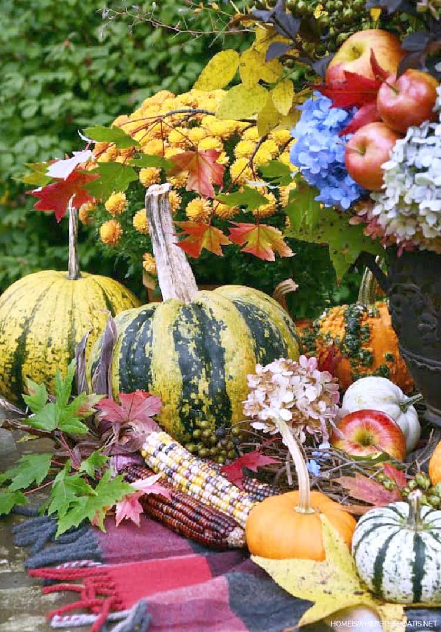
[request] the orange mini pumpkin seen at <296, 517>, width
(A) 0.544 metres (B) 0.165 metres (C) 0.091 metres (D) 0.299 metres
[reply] C
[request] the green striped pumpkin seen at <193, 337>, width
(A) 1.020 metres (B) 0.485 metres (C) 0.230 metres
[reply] C
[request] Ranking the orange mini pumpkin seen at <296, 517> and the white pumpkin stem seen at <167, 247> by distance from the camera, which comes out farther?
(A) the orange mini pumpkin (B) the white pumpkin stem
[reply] B
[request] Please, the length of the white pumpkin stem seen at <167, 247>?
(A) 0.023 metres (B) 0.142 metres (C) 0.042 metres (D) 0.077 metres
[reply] B
